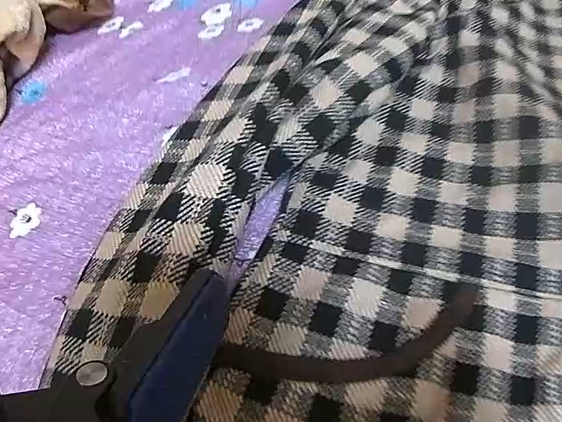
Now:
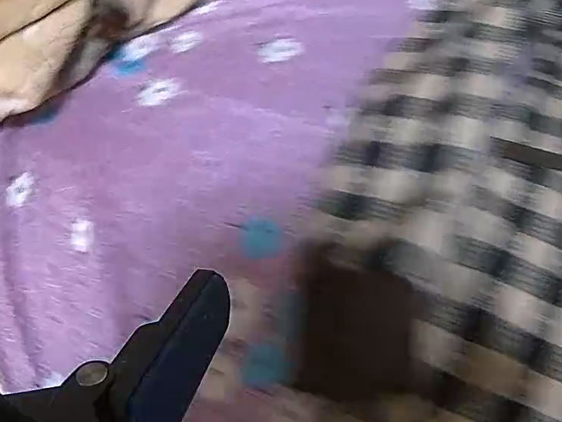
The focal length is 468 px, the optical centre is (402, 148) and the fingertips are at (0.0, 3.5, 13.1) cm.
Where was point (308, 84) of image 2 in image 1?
[42, 268]
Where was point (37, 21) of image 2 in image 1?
out of view
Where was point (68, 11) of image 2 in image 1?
out of view
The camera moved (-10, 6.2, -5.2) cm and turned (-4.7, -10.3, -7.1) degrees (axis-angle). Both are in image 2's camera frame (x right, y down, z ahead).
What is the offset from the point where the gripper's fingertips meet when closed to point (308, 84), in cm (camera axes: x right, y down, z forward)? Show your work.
Same point in image 1: (42, 268)
Lens distortion: too large to triangulate
Estimated depth ≈ 26.9 cm
Right of the camera ≈ -5.5 cm
Down from the camera ≈ -3.8 cm
From the fingertips = (right, down, depth) - fingertips = (-5.5, -3.8, 26.9) - (0.0, 3.5, 13.1) = (-5.5, -7.3, 13.8) cm
Between the fingers? no
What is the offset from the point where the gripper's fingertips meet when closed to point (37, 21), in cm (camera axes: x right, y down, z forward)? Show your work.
Same point in image 1: out of view, so can't triangulate
Estimated depth ≈ 21.5 cm
Right of the camera ≈ -22.5 cm
Down from the camera ≈ -7.8 cm
From the fingertips = (right, down, depth) - fingertips = (-22.5, -7.8, 21.5) - (0.0, 3.5, 13.1) = (-22.5, -11.3, 8.4) cm
Between the fingers? no
